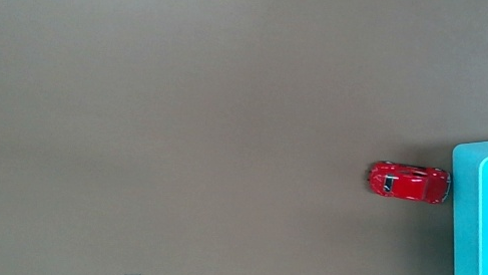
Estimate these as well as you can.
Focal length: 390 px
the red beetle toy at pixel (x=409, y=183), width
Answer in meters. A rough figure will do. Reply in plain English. The true width of the red beetle toy at pixel (x=409, y=183) is 0.04 m.
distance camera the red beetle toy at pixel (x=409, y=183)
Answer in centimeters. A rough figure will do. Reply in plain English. The depth of the red beetle toy at pixel (x=409, y=183) is 51 cm.
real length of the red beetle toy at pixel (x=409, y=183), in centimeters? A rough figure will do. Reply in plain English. The longest measurement of the red beetle toy at pixel (x=409, y=183) is around 11 cm.
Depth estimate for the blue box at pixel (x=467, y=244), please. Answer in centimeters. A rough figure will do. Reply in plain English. The camera is separated from the blue box at pixel (x=467, y=244) by 50 cm.
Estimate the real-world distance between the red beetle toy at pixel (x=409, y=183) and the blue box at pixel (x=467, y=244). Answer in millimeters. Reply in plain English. The straight-line distance between the red beetle toy at pixel (x=409, y=183) and the blue box at pixel (x=467, y=244) is 109 mm.
